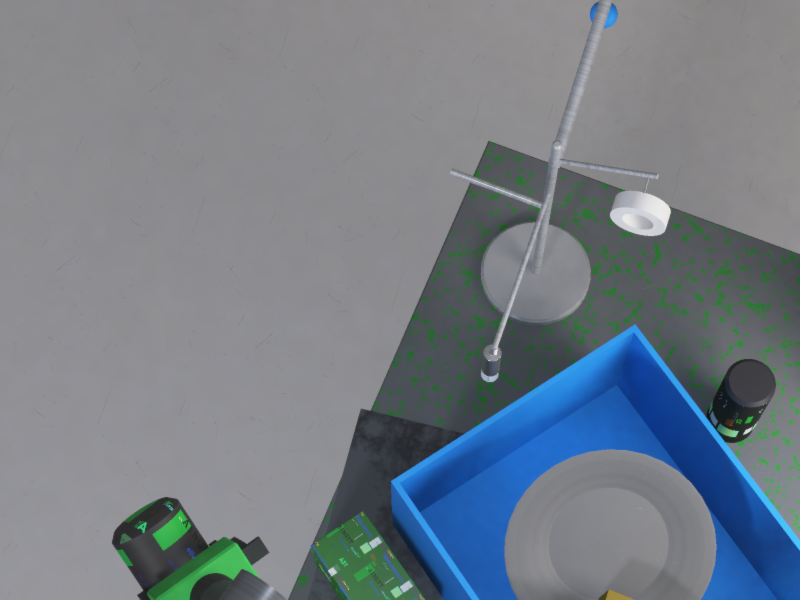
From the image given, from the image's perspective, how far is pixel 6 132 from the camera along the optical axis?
2.92m

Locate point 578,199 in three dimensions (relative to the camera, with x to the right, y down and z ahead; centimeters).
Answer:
(20.6, -11.6, 208.4)

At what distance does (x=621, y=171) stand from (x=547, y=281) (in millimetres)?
312

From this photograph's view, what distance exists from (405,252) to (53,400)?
59.1 centimetres

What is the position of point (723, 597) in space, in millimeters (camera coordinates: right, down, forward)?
(343, 315, 1910)

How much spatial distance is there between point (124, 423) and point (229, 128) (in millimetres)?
520

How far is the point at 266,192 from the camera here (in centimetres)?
287.8

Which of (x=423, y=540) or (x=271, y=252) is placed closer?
(x=423, y=540)

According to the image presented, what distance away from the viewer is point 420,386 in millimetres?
2001

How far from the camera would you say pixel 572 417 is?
1.98 metres

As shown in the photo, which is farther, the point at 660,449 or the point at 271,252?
the point at 271,252

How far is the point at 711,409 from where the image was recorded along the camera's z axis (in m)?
1.95

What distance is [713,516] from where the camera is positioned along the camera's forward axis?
1942 mm

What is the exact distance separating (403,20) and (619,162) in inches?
17.12

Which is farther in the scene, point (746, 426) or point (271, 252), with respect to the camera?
point (271, 252)

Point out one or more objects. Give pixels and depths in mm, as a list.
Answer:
- plate (610,532): 1779 mm

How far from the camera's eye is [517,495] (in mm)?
1952

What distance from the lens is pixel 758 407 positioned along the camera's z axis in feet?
6.09
